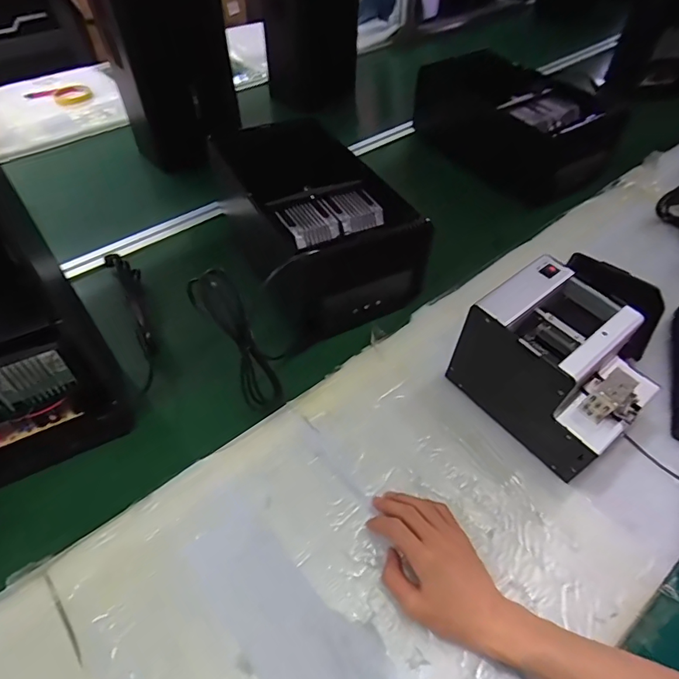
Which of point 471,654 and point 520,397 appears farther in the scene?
point 520,397

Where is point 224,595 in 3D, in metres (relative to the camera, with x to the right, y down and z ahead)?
(-0.107, 0.236, 0.425)

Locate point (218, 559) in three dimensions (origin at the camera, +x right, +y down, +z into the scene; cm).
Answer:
(-11.7, 21.3, 44.5)

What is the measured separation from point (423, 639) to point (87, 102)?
1307 mm

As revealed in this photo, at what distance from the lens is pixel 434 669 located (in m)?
0.397

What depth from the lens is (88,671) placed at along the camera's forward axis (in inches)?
15.43

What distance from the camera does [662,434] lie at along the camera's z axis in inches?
20.68

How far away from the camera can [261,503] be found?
0.483 metres

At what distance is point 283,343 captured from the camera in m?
0.626

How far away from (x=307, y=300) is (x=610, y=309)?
1.113 ft

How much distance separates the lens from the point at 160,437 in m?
0.572

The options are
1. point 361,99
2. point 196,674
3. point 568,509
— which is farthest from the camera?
point 361,99

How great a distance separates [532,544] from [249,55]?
156.8 centimetres

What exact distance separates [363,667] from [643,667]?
222 mm

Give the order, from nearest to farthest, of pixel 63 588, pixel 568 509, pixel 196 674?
pixel 196 674 < pixel 63 588 < pixel 568 509

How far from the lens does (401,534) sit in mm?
424

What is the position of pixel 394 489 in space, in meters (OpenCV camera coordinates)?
(0.058, 0.159, 0.487)

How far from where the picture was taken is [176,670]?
1.278 ft

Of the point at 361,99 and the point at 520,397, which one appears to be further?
the point at 361,99

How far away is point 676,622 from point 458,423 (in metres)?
0.264

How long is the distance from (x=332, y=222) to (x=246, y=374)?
9.60 inches

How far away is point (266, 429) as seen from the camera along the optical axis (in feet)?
1.753

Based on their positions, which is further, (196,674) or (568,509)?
(568,509)
